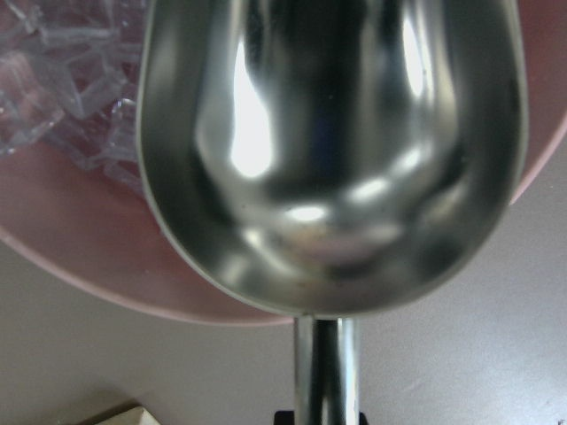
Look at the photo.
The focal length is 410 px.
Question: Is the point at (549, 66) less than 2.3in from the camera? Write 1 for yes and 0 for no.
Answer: 0

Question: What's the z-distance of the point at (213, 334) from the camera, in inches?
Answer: About 10.4in from the camera.

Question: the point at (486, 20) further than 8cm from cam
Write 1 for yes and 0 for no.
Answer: 1

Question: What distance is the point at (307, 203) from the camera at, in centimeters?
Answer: Maybe 11.5cm.

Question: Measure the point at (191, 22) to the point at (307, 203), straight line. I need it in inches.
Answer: Looks like 2.3in.

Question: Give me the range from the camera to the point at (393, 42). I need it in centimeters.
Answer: About 11.2cm.

